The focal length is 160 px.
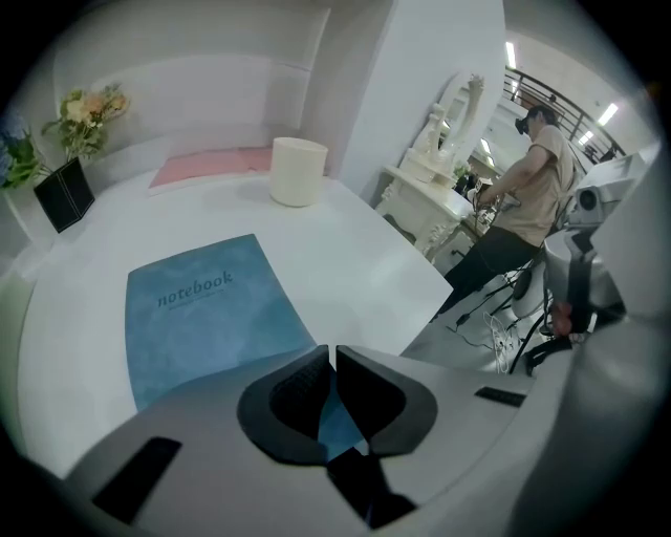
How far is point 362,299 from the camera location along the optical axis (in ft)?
0.554

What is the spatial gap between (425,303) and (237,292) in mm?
218

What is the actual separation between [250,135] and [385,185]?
79.3 centimetres

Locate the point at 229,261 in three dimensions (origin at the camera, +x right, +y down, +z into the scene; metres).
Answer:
(-0.102, -0.007, 0.138)

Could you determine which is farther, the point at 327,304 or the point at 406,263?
the point at 406,263

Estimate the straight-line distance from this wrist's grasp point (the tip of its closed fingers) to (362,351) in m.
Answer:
0.017

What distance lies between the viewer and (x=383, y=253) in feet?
0.763

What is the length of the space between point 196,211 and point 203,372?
213mm

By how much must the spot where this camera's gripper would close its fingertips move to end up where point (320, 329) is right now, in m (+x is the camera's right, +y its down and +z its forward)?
(-0.020, 0.001, 0.025)

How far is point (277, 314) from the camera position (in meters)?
0.123

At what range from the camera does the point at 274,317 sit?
12.1 centimetres

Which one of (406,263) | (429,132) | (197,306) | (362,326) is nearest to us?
(197,306)

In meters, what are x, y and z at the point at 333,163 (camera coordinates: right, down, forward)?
(0.001, -0.269, 0.358)

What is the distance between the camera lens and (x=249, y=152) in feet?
1.122

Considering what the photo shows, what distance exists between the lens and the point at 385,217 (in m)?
0.915

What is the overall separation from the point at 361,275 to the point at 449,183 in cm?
145.9

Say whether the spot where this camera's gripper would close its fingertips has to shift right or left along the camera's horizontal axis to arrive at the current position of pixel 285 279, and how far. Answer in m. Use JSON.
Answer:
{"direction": "left", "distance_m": 0.057}

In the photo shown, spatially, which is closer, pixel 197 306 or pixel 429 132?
pixel 197 306

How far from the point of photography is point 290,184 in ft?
0.701

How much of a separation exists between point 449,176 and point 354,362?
1.488 meters

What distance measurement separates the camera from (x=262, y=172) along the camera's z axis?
11.28 inches

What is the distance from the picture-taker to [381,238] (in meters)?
0.257

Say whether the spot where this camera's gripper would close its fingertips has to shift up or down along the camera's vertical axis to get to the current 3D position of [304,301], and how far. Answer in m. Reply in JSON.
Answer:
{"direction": "up", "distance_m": 0.022}

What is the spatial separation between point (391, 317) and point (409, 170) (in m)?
0.939

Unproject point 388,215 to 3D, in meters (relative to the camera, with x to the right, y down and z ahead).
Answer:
(0.322, -0.315, 0.878)

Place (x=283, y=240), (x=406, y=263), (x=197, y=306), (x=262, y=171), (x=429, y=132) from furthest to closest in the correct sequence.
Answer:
(x=429, y=132), (x=262, y=171), (x=406, y=263), (x=283, y=240), (x=197, y=306)
